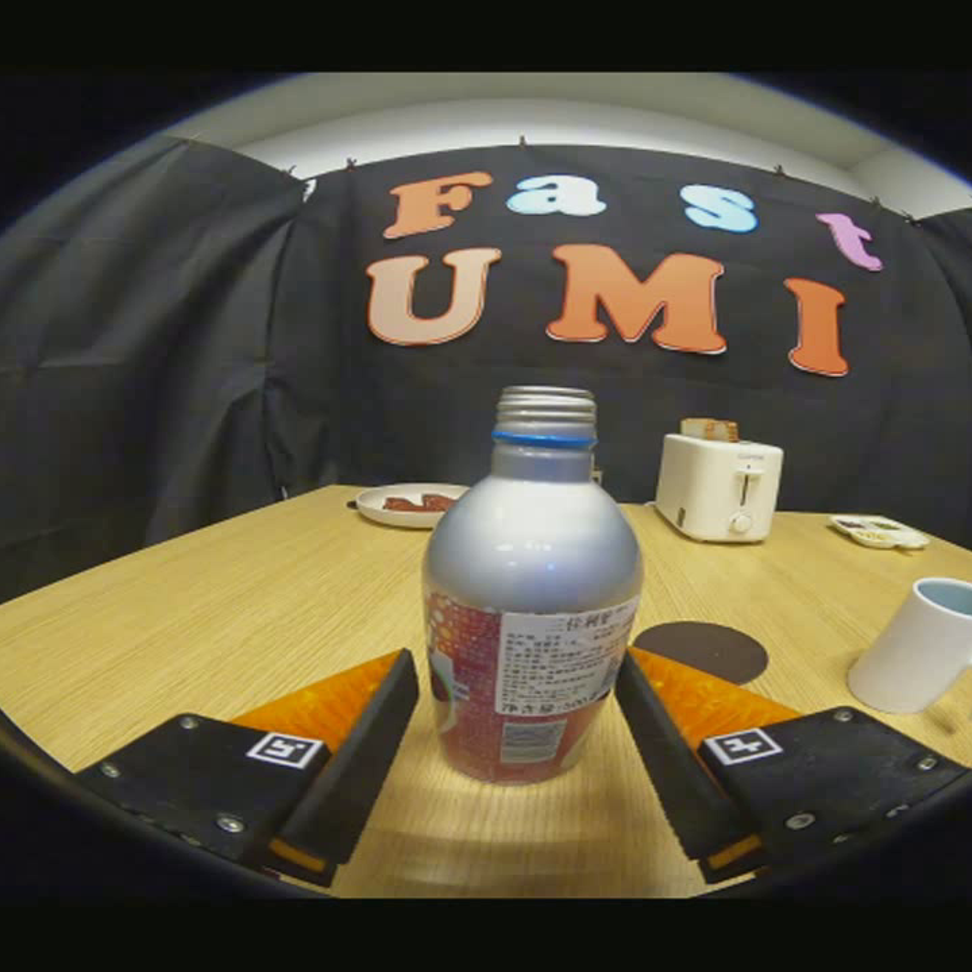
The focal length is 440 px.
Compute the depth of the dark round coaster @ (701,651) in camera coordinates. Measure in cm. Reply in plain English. From the viewpoint of this photo, the dark round coaster @ (701,651) is 28.1 cm away.
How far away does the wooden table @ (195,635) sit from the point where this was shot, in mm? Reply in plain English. The depth of the wooden table @ (195,635) is 263 mm.
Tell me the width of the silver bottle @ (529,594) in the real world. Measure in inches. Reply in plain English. The silver bottle @ (529,594) is roughly 2.5 in across.
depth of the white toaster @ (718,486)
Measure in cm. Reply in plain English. The z-distance from the camera to the white toaster @ (718,486) is 49.1 cm.
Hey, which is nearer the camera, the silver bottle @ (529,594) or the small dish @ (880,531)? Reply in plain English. In this photo, of the silver bottle @ (529,594) and the small dish @ (880,531), the one closer to the camera is the silver bottle.
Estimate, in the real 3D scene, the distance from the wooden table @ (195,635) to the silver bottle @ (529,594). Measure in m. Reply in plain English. The direct distance between the wooden table @ (195,635) and the silver bottle @ (529,594) works out to 0.297 m.
